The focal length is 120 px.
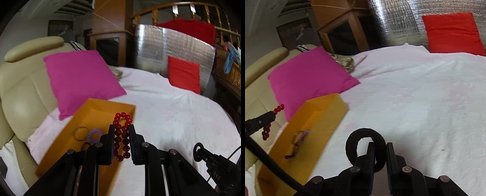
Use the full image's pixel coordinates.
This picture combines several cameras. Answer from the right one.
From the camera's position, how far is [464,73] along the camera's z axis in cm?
32.0

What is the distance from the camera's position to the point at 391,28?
92.3cm

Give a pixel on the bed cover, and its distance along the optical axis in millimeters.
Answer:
[446, 112], 227 millimeters

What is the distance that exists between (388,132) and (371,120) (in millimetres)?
67

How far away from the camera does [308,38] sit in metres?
3.72

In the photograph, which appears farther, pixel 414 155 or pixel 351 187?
pixel 414 155

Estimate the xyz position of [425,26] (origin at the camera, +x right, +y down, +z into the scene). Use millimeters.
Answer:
(423, -550, 723)

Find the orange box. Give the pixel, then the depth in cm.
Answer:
(324, 112), 29.8 cm

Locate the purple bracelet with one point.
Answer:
[304,133]

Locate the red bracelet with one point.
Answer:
[266,130]

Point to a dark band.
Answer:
[287,156]

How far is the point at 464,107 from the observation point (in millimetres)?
211

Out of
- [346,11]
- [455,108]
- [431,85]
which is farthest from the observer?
[346,11]

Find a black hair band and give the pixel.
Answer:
(366, 134)

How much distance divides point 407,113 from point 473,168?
0.19m

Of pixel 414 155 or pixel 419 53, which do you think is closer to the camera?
pixel 414 155

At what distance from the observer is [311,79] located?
51.5 centimetres

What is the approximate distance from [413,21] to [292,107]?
1002 millimetres

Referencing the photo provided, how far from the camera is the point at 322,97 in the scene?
395 millimetres

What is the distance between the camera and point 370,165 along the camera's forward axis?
79 mm

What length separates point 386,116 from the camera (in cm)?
29.6

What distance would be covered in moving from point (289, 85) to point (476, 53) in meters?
1.04

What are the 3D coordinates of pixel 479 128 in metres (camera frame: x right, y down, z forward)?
(0.215, 0.051, 0.151)
